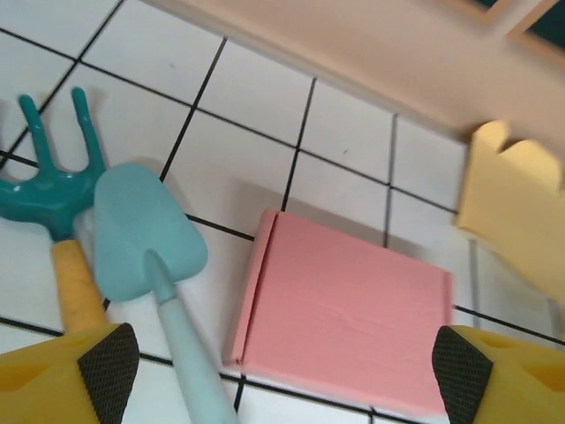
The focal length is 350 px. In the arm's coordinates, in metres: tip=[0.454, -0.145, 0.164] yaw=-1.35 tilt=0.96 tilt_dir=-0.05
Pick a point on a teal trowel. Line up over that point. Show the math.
Teal trowel: pixel (150, 247)
Spot straight below the gripper: (205, 362)
Gap right in the image ≈ -0.042 m
Gap up in the image ≈ 0.072 m
Image right, in the arm's axes = (cos(yaw), sin(yaw)) = (cos(-1.35), sin(-1.35)) = (0.219, -0.976)
Image up, in the arm's axes = (-sin(yaw), cos(yaw)) = (0.976, 0.219)
Move = gap right * image right + gap up * image up = -0.042 * (0.219, -0.976) + 0.072 * (0.976, 0.219) = (0.061, 0.057) m
Target = tip + move = (0.454, -0.145) + (0.061, 0.057) = (0.515, -0.088) m
Length of the move = sqrt(0.061^2 + 0.057^2) = 0.083 m
Lined up before the move (within 0.02 m)? 0.083 >= 0.02, so no
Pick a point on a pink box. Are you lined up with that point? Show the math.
Pink box: pixel (342, 314)
Spot straight below the gripper: (205, 362)
Gap right in the image ≈ 0.083 m
Gap up in the image ≈ 0.031 m
Image right, in the arm's axes = (cos(yaw), sin(yaw)) = (cos(-1.35), sin(-1.35)) = (0.219, -0.976)
Image up, in the arm's axes = (-sin(yaw), cos(yaw)) = (0.976, 0.219)
Move = gap right * image right + gap up * image up = 0.083 * (0.219, -0.976) + 0.031 * (0.976, 0.219) = (0.048, -0.074) m
Target = tip + move = (0.454, -0.145) + (0.048, -0.074) = (0.502, -0.219) m
Length of the move = sqrt(0.048^2 + (-0.074)^2) = 0.088 m
Lined up (within 0.02 m)? 0.088 >= 0.02, so no
